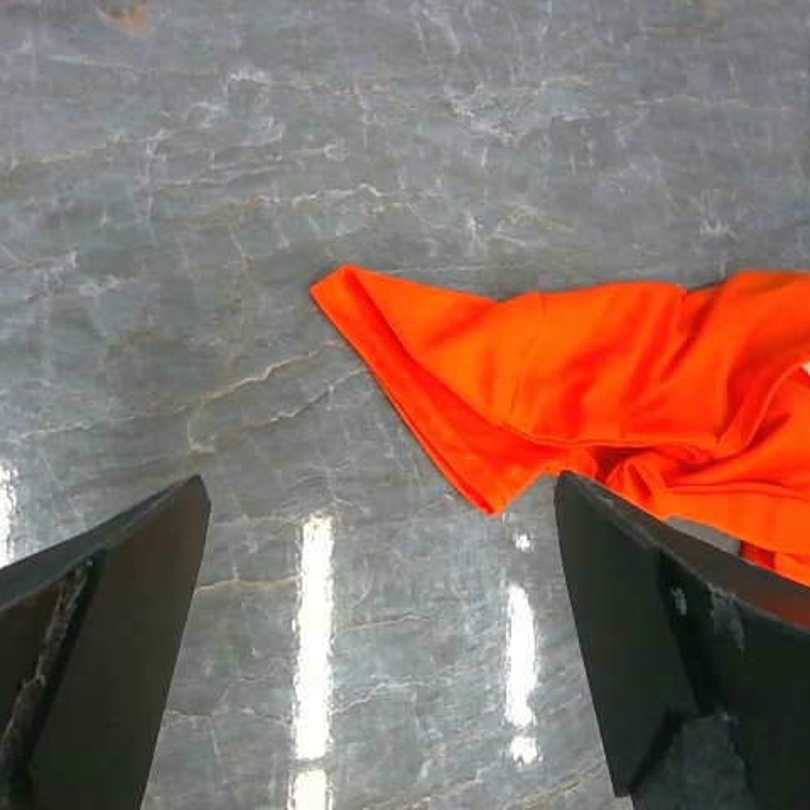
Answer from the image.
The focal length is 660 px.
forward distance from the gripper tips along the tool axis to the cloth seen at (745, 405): 15.8 cm
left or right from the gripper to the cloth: right
